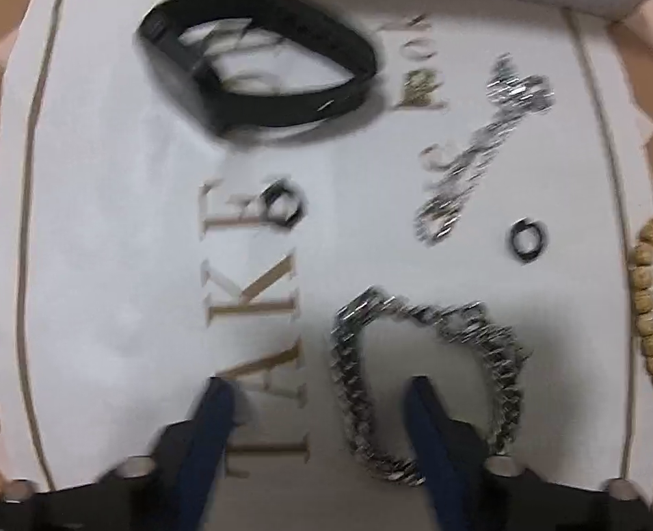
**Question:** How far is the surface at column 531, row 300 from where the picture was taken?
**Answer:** 12.9 centimeters

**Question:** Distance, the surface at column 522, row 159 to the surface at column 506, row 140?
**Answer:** 0.9 centimeters

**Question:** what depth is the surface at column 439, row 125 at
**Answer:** 13.3 centimeters

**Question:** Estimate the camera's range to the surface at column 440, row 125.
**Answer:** 13.3 centimeters

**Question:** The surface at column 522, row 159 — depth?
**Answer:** 13.3 centimeters

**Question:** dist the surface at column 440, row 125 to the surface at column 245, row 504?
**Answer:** 14.2 centimeters

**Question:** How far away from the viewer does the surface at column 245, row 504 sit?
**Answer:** 12.1 centimeters

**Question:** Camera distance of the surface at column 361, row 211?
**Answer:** 13.0 centimeters

